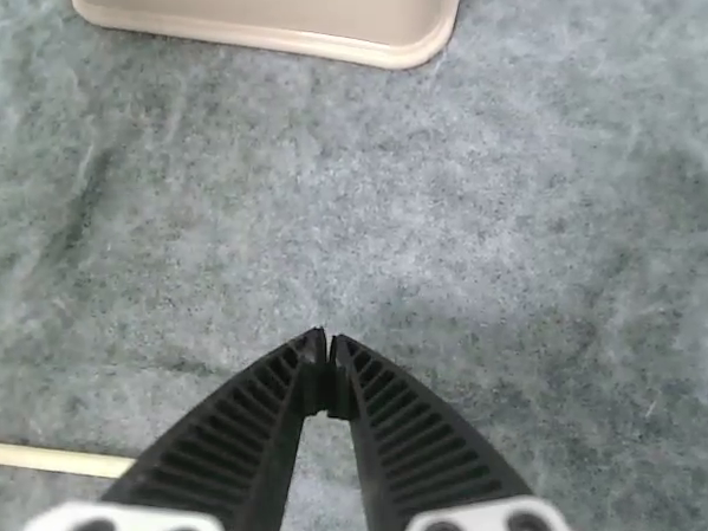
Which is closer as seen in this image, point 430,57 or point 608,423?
point 608,423

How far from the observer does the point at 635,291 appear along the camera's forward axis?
0.150m

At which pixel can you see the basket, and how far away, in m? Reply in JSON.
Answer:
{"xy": [275, 12], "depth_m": 0.175}

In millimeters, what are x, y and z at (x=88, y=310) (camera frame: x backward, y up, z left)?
(-170, -14, 83)

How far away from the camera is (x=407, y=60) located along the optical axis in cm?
17.8

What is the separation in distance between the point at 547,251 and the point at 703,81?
0.248 ft

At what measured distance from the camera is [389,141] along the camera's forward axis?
174mm

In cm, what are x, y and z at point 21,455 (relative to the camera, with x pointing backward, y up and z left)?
(-15.9, -5.6, 9.7)

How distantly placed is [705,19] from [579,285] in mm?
101

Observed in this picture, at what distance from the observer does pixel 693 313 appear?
0.479ft

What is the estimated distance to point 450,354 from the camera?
0.153m

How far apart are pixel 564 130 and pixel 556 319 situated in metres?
0.061

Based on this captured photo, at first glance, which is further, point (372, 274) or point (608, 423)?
point (372, 274)

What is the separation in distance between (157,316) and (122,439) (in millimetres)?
37

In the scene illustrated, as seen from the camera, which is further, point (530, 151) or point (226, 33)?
point (226, 33)

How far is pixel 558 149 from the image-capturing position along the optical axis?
166 mm

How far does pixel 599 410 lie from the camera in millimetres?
143

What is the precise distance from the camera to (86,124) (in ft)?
0.624
